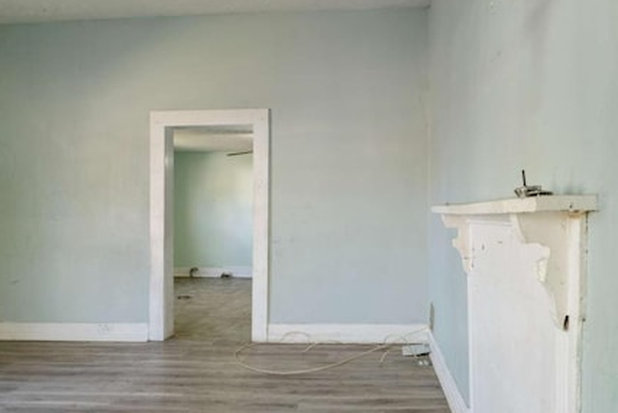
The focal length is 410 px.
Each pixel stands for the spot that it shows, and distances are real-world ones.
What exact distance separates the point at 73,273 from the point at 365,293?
258 cm

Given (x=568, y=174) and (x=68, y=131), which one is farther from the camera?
(x=68, y=131)

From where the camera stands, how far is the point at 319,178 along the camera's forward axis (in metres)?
3.57

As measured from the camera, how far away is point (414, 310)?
3389 mm

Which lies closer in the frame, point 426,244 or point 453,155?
point 453,155

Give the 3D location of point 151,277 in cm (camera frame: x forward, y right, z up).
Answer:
(377, -133, -62)

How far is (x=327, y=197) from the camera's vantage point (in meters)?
3.55

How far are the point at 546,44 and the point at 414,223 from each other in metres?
2.45

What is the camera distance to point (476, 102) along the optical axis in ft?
5.91

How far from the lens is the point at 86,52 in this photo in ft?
12.7

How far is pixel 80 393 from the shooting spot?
2.78 m

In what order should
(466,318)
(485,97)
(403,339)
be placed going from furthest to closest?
1. (403,339)
2. (466,318)
3. (485,97)

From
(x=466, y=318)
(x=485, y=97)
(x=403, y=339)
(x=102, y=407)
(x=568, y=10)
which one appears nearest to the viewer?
(x=568, y=10)

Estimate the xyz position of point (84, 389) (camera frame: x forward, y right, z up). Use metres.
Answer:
(2.84, -1.41, -1.17)

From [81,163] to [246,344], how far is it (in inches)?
84.9

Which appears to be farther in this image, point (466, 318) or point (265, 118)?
point (265, 118)

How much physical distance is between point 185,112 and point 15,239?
1911mm

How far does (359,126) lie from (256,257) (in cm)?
143

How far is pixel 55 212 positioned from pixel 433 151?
3334 mm

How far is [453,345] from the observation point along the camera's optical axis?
2273 mm

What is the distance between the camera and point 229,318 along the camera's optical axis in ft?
14.9

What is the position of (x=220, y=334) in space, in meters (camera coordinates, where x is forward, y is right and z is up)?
(3.93, -0.79, -1.18)

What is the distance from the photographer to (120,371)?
3103 millimetres
